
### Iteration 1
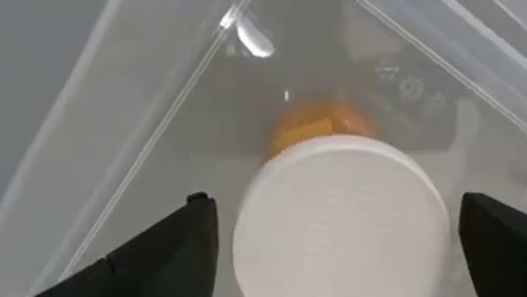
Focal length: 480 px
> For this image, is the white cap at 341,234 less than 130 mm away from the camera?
Yes.
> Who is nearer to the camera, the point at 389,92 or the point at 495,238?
The point at 495,238.

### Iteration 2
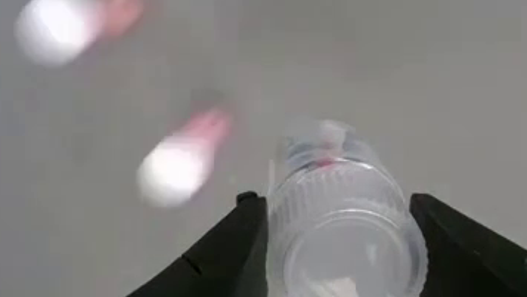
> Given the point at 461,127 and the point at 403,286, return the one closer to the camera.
The point at 403,286.
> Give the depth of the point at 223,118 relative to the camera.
271 mm.
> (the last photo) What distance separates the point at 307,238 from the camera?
91 mm.

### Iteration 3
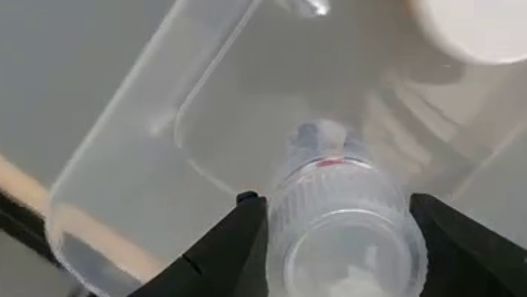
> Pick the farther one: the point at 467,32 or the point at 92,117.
The point at 92,117.
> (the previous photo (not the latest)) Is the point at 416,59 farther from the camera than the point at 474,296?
Yes.

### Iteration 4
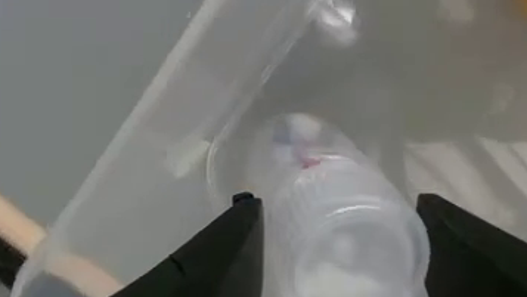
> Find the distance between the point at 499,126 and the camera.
142 mm.
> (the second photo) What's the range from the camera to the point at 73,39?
267 mm.

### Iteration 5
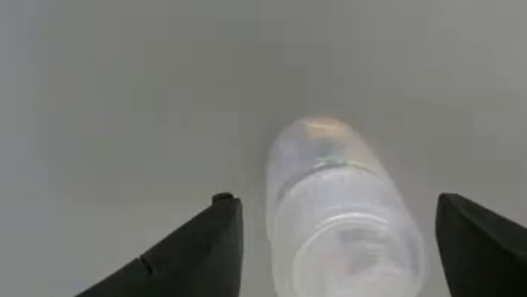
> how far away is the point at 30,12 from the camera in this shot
140 mm.
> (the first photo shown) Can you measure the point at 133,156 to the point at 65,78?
33 mm.
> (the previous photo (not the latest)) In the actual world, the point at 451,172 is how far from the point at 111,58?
117 mm.

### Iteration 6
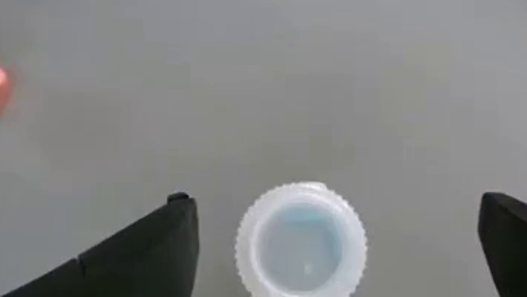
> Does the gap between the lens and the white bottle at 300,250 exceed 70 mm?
Yes.
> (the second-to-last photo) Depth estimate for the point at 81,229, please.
161 mm.
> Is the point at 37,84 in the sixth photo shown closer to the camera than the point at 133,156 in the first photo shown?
No.
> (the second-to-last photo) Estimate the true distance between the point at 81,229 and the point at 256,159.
61 mm.
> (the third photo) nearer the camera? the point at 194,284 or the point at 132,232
The point at 194,284.
